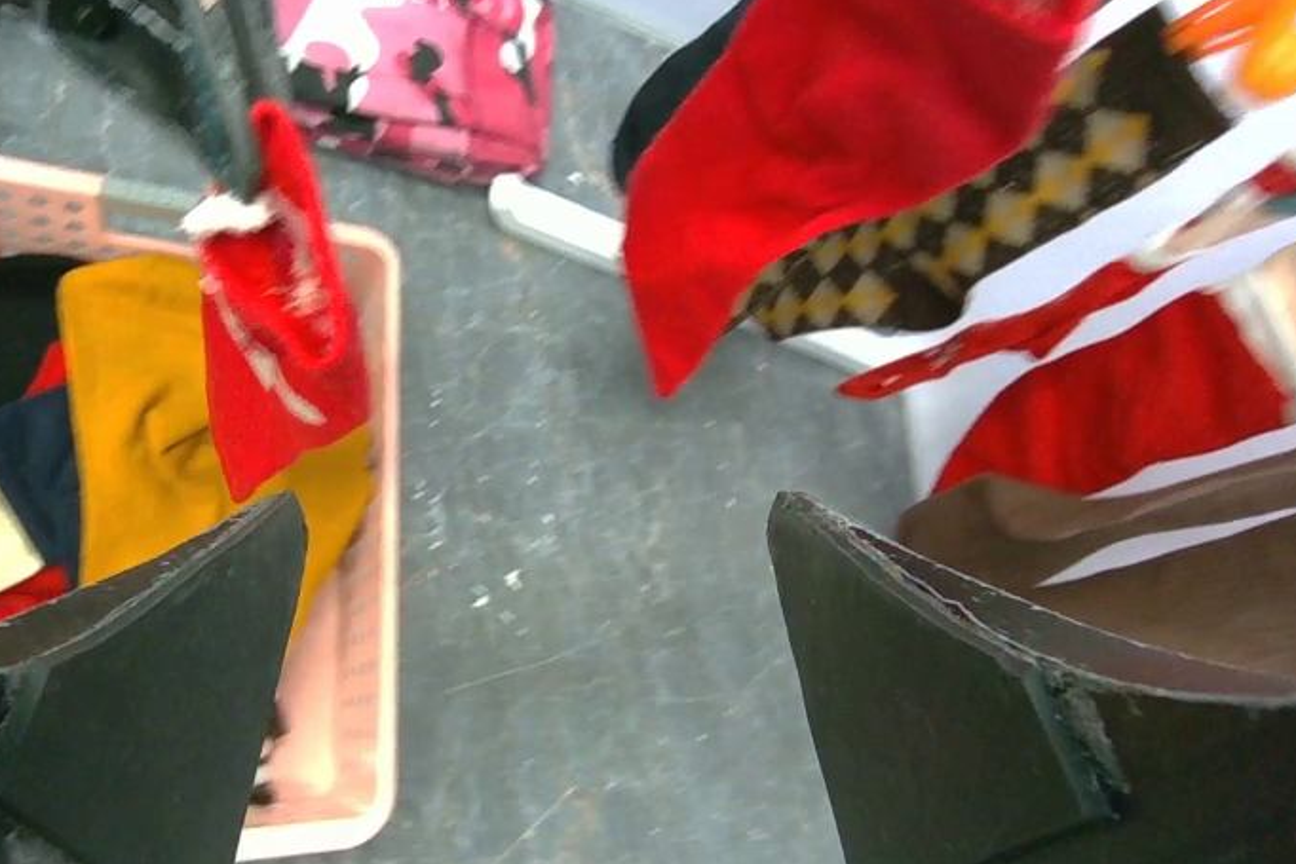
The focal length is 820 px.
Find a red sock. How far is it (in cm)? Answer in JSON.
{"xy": [876, 90], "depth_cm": 21.0}
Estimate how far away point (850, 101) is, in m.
0.218
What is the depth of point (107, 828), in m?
0.085
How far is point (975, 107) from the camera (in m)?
0.191
